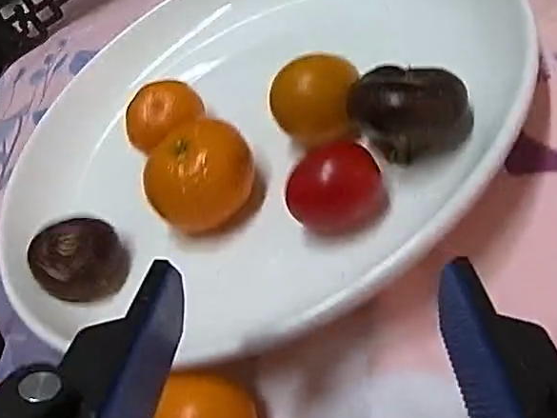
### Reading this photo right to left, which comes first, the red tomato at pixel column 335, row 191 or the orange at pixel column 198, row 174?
The red tomato

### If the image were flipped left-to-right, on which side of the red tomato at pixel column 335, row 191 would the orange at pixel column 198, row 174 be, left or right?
Right

